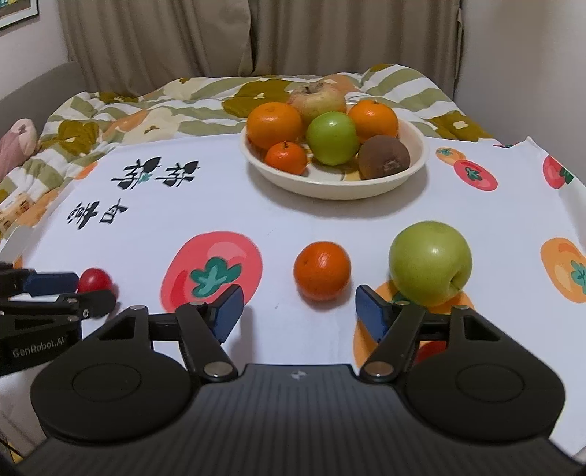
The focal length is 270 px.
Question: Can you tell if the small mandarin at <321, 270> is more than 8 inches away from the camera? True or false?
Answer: false

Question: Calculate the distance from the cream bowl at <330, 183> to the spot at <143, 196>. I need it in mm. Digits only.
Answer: 201

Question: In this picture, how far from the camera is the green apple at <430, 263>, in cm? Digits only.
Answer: 13.9

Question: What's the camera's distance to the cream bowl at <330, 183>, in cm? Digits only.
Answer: 20.4

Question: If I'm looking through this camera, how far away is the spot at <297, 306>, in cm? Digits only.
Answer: 17.1

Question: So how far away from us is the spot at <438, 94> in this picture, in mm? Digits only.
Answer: 835

